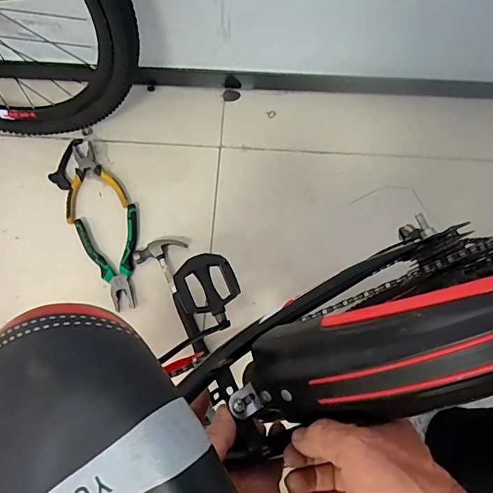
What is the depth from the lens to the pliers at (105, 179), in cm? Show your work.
Edge pixels: (73, 146), (73, 223)
Real size parallel to the image plane ≈ 14.4 cm
Size in pixels = 223 − 146 = 77 px
Focal length ≈ 440 px
Distance from the camera = focal length × real size ÷ size in pixels = 440 × 14.4 ÷ 77 = 82.3 cm
